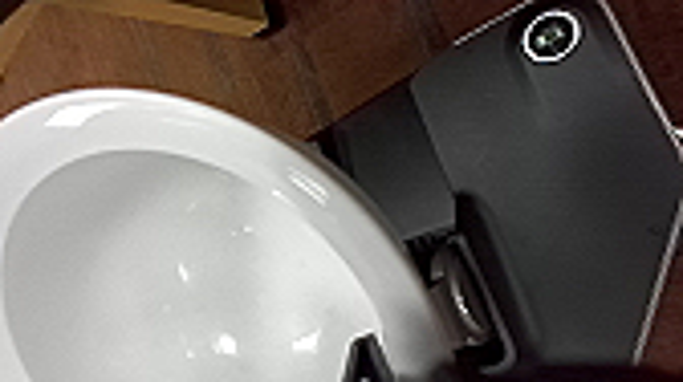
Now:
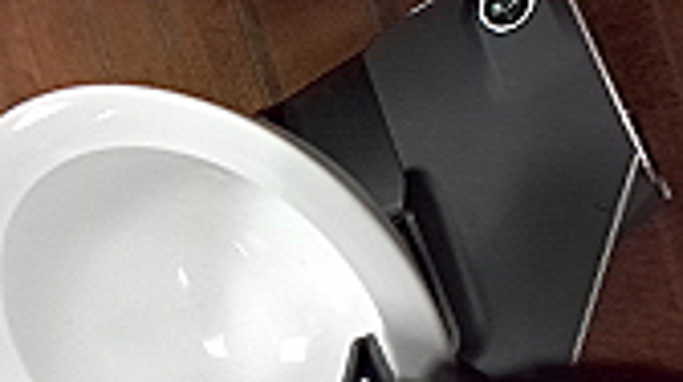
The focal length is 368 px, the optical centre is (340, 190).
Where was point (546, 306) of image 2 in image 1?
[601, 325]
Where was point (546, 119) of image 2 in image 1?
[595, 147]
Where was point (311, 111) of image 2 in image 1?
[360, 136]
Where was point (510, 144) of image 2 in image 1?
[559, 170]
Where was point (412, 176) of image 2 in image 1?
[462, 200]
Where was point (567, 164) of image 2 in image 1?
[618, 190]
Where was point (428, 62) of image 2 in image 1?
[475, 93]
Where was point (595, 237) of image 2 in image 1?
[649, 260]
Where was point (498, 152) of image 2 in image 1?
[547, 178]
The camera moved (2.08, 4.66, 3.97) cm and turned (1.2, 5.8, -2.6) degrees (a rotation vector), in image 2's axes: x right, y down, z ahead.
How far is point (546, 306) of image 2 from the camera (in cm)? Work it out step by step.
In image 1: (601, 325)
Lens distortion: small
Without the rotation = (601, 325) rotated by (-1.2, -5.8, 2.6) degrees = (544, 335)
Parallax in y = 335 - 306 = 29 px
Pixels from centre = 335 - 190 = 145 px
Depth = (focal length × move down - pixels from centre × move ahead) / parallax = (368 × 4.66 - 145 × 3.97) / 29 = (1714.88 - 575.65) / 29 = 1139.23 / 29 = 39.3 cm
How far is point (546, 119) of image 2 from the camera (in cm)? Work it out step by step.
In image 1: (595, 147)
Lens distortion: small
Without the rotation = (595, 147) rotated by (-1.2, -5.8, 2.6) degrees = (544, 167)
Parallax in y = 167 - 119 = 48 px
Pixels from centre = 167 - 190 = -23 px
Depth = (focal length × move down - pixels from centre × move ahead) / parallax = (368 × 4.66 - (-23) × 3.97) / 48 = (1714.88 - (-91.31)) / 48 = 1806.19 / 48 = 37.6 cm
